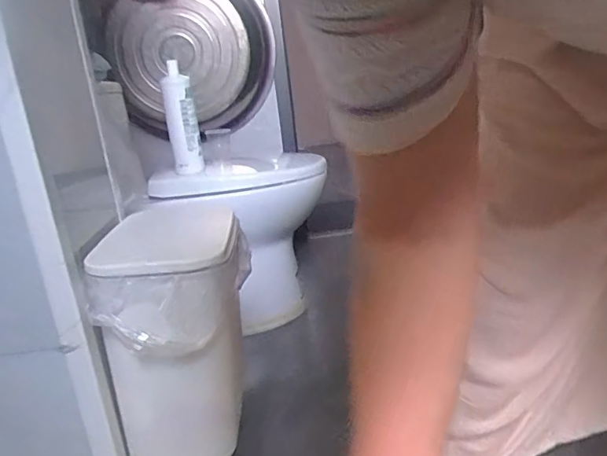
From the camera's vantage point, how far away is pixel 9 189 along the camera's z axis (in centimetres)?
64.8

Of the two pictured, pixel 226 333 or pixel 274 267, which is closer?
pixel 226 333

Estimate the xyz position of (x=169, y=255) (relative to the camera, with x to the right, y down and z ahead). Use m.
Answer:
(-0.300, 0.061, 1.153)

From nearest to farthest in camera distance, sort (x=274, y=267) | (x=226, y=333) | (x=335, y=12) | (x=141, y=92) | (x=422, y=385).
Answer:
(x=335, y=12), (x=422, y=385), (x=226, y=333), (x=274, y=267), (x=141, y=92)

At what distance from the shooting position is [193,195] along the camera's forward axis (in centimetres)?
128.7

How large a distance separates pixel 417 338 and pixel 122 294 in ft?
1.174

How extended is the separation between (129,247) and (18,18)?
0.583 metres

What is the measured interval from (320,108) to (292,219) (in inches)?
27.78

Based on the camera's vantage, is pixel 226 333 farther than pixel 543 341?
Yes

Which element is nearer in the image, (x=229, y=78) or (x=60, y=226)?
(x=60, y=226)

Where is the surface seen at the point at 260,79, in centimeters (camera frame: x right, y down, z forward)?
(-15.4, -53.4, 184.5)

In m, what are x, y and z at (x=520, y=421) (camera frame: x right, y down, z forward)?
(0.244, 0.218, 0.579)

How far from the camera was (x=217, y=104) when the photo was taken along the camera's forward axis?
1.709 meters

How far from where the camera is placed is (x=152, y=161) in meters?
1.511

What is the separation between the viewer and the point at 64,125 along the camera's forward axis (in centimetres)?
60.0

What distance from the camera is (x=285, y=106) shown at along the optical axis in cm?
194.1

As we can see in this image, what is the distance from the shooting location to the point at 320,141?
199.2 centimetres

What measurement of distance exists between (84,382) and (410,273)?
0.464 m

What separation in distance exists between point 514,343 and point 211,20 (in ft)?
4.769

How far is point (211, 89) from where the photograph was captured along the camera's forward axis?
5.589 ft

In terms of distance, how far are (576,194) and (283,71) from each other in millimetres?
1551

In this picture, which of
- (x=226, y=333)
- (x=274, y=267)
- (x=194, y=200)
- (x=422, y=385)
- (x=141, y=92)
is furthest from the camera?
(x=141, y=92)

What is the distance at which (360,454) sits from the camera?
31.1cm
